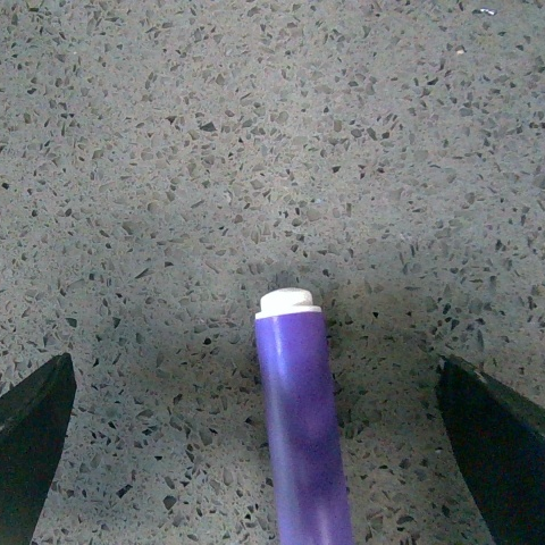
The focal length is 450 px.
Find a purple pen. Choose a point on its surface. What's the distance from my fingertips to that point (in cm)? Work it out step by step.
Where the fingertips would meet: pixel (249, 374), depth ≈ 10.2 cm
Purple pen: pixel (301, 432), depth ≈ 9.3 cm
Forward = object depth - fingertip depth = 9.3 - 10.2 = -0.9 cm
Right of the fingertips ≈ 1.0 cm
Down from the fingertips ≈ 1.0 cm
Distance = √(forward² + right² + down²) = √((-0.9)² + 1.0² + 1.0²) = 1.7 cm
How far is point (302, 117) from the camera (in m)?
0.118
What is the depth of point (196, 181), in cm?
11.7
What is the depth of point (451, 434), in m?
0.098
